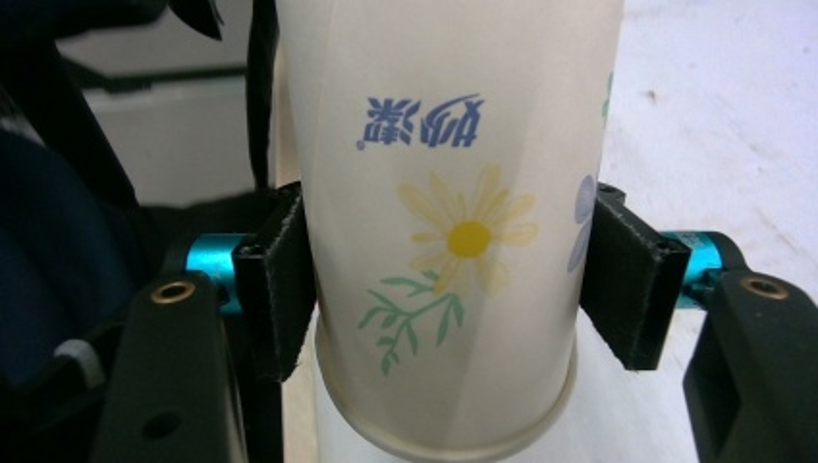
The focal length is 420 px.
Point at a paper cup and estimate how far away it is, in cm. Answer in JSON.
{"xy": [450, 91], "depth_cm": 6.5}
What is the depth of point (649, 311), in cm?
7.9
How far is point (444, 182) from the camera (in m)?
0.071
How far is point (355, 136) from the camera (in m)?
0.071
